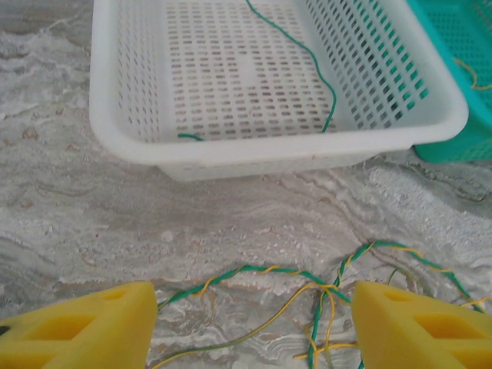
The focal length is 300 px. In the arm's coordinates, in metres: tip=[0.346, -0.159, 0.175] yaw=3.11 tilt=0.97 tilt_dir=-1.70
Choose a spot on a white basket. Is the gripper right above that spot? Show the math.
White basket: pixel (293, 146)
Where the gripper would land: (223, 332)
Gap right in the picture: about 0.031 m
Gap up in the picture: about 0.097 m
Picture right, in the arm's axes = (cos(yaw), sin(yaw)) = (cos(3.11), sin(3.11)) = (-1.000, 0.032)
Picture up, in the arm's axes = (-sin(yaw), cos(yaw)) = (-0.032, -1.000)
Move = gap right * picture right + gap up * picture up = 0.031 * (-1.000, 0.032) + 0.097 * (-0.032, -1.000) = (-0.034, -0.096) m
Target = tip + move = (0.346, -0.159) + (-0.034, -0.096) = (0.312, -0.255) m
Length of the move = sqrt((-0.034)^2 + (-0.096)^2) = 0.102 m
Lined up (within 0.02 m)? 0.102 >= 0.02, so no
